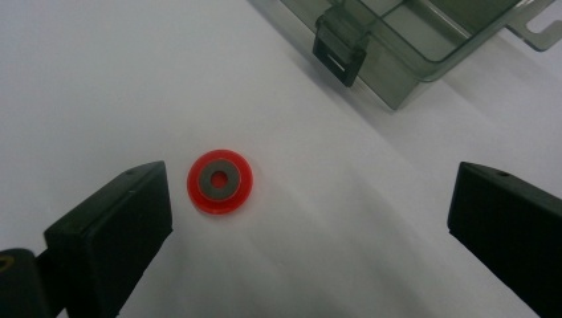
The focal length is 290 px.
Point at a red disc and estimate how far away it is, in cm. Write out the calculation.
Pixel: (219, 176)
Edges: (187, 182), (252, 182)
Apparent span = 252 - 187 = 65 px
Actual span ~ 2.9 cm
Distance = focal length * actual span / apparent span = 290 * 2.9 / 65 = 12.9 cm
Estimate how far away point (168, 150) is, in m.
0.14
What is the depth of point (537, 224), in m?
0.07
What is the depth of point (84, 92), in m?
0.15
